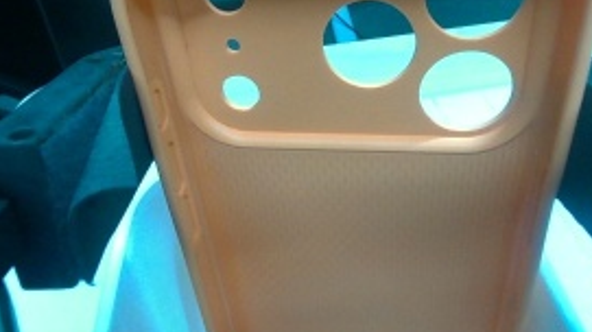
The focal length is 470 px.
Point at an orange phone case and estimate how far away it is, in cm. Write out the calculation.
Position in the image: (359, 202)
Edges: (147, 126), (573, 126)
Apparent size = 573 - 147 = 426 px
Actual size ≈ 7.6 cm
Distance from the camera = focal length * actual size / apparent size = 470 * 7.6 / 426 = 8.4 cm
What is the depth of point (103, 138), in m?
0.080
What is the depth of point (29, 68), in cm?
121.3
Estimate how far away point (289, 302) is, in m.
0.106
